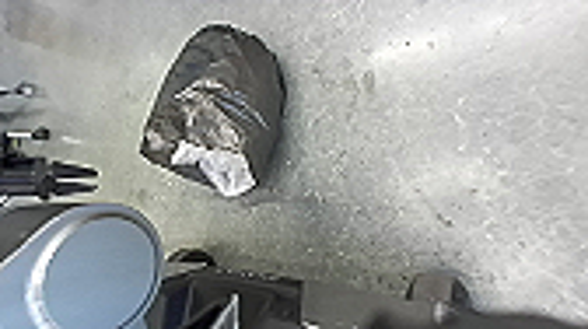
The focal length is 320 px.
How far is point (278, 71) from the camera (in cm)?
71.0
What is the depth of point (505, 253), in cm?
48.4
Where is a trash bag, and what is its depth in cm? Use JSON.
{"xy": [211, 134], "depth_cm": 57.9}
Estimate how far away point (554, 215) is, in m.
0.453
